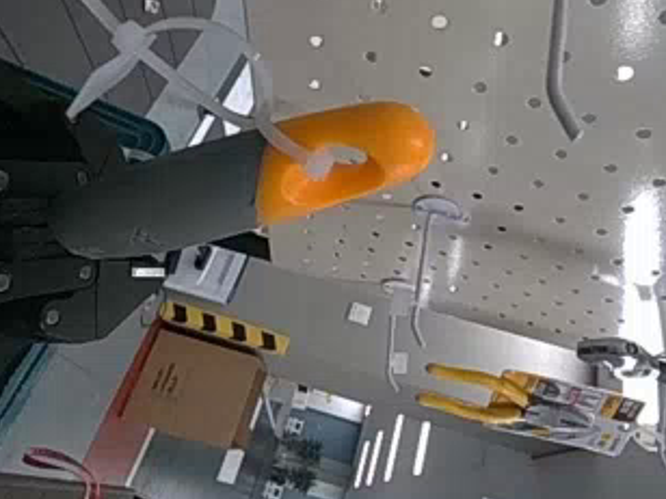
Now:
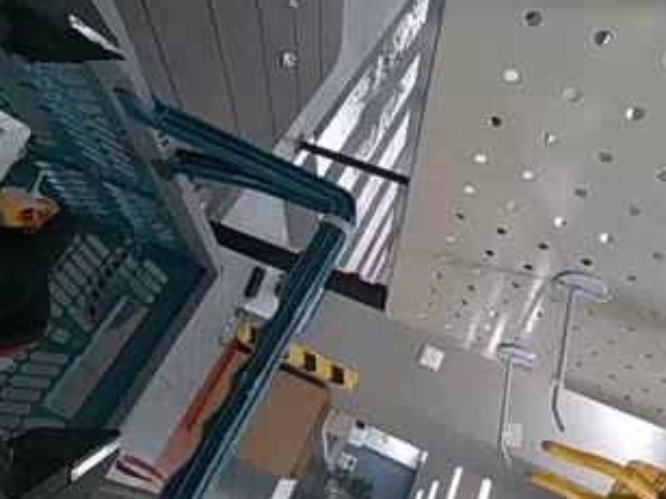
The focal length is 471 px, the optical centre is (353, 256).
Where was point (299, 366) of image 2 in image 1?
[228, 337]
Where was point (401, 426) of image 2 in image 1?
[340, 384]
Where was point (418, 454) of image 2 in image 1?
[362, 409]
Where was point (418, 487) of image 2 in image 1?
[364, 439]
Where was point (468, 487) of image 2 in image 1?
[409, 431]
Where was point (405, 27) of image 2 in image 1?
out of view
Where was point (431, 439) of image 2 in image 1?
[367, 391]
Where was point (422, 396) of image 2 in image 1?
[355, 351]
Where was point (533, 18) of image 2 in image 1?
out of view
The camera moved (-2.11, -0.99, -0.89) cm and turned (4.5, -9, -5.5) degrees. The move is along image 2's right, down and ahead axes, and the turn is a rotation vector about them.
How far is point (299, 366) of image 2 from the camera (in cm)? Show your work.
Same point in image 1: (228, 337)
Lens distortion: small
With the camera's turn undone = (228, 337) rotated by (-4.5, 9, 5.5) degrees = (294, 364)
Parallax in x = 294 - 299 = -5 px, too small to triangulate
Estimated depth ≈ 282.4 cm
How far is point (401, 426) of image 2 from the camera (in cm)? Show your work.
Same point in image 1: (340, 384)
Lens distortion: small
With the camera's turn undone = (340, 384) rotated by (-4.5, 9, 5.5) degrees = (400, 427)
Parallax in x = 400 - 401 = -1 px, too small to triangulate
Estimated depth ≈ 314.6 cm
